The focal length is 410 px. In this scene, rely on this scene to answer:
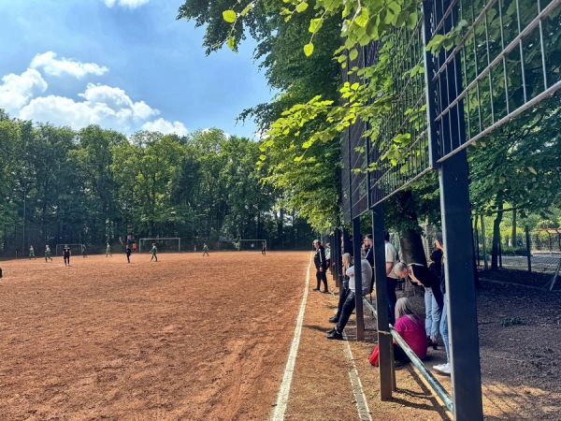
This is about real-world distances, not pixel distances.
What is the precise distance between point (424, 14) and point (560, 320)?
8.29 metres

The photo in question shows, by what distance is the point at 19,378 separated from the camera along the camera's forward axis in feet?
19.4

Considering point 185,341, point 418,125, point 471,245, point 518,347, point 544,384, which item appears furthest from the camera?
point 185,341

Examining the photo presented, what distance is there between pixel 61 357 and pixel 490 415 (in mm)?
6412

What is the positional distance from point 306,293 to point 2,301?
10.1 meters

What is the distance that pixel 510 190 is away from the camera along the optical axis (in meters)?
8.52

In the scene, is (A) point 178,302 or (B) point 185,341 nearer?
(B) point 185,341

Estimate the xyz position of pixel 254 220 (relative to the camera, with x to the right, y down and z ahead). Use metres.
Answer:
(-4.46, 1.70, 71.19)

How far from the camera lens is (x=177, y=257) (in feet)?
143

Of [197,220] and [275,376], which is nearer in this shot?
[275,376]

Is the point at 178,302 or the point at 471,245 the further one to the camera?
the point at 178,302

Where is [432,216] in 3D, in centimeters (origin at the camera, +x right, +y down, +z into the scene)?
(407, 16, 1101)

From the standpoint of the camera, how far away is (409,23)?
2.03 m

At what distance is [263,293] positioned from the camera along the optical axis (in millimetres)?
14375

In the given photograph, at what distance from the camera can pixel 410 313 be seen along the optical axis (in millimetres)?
6023

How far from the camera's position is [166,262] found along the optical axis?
3459 centimetres

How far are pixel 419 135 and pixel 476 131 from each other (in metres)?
0.76

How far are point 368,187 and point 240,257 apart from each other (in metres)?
37.2

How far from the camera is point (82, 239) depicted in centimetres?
6481

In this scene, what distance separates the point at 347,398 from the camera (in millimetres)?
4895

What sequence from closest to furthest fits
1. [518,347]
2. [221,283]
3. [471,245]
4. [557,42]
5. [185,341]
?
1. [471,245]
2. [557,42]
3. [518,347]
4. [185,341]
5. [221,283]

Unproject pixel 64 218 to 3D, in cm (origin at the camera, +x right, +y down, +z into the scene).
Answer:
(-3336, 122, 6328)

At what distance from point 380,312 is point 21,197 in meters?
70.4
